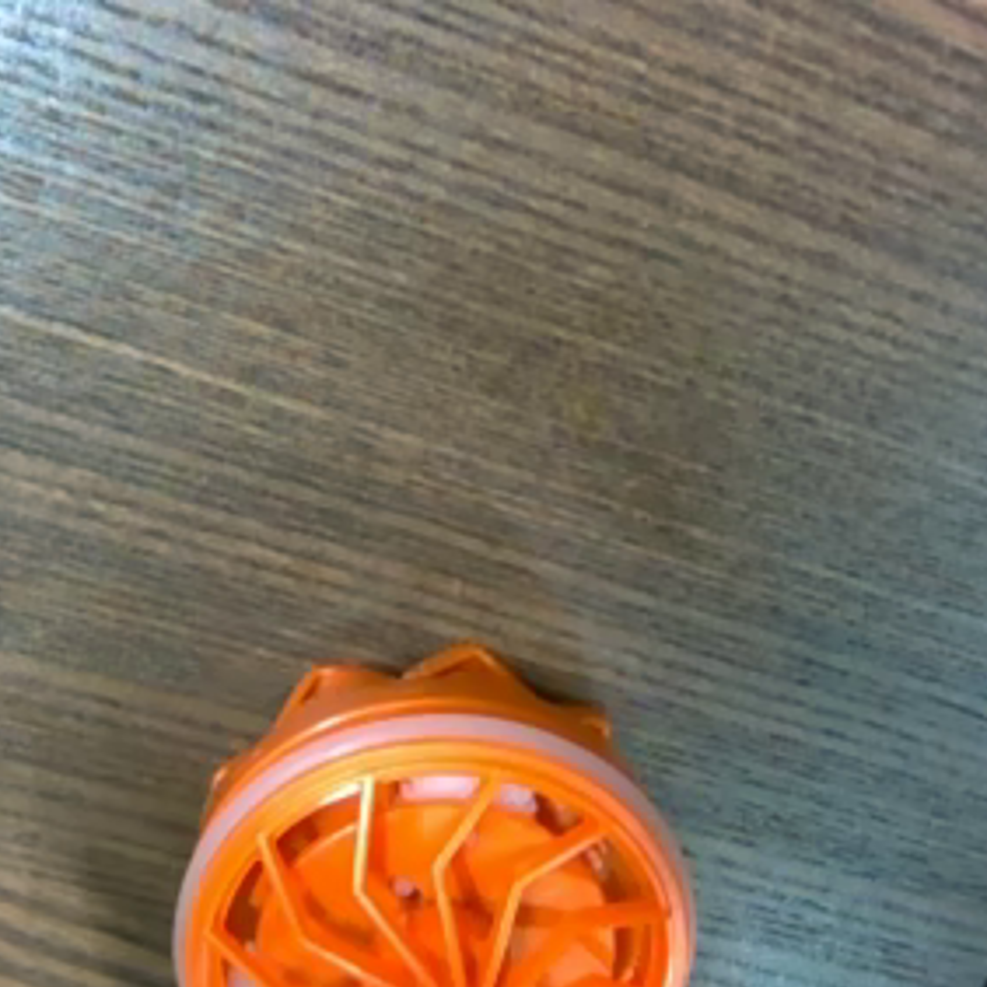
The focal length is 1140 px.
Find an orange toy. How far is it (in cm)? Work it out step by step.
Location: (435, 922)
Opposite edges: (177, 941), (679, 867)
Span in pixels = √((679 − 177)² + (941 − 867)²) = 507 px
Real span ≈ 4.9 cm
Distance = focal length × real span / span in pixels = 1140 × 4.9 / 507 = 11.0 cm
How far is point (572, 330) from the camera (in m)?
0.114
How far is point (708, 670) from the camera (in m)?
0.128
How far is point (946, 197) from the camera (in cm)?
11.1
